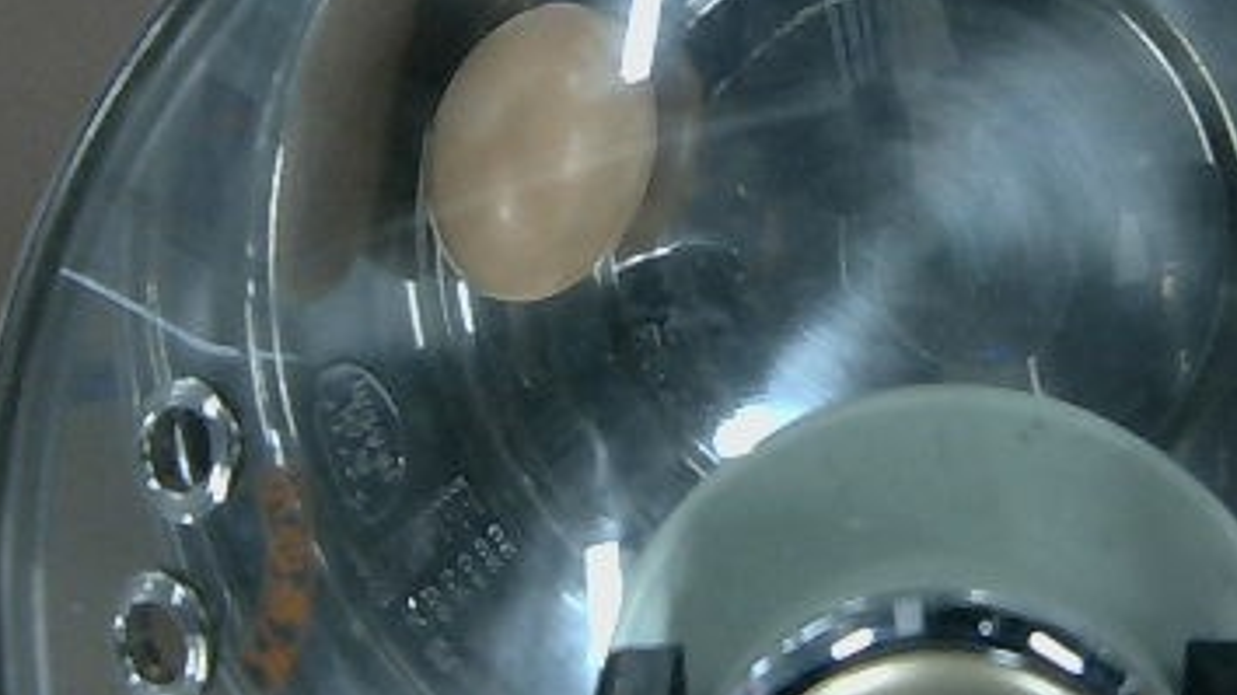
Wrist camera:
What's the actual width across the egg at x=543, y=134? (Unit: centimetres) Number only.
3.6
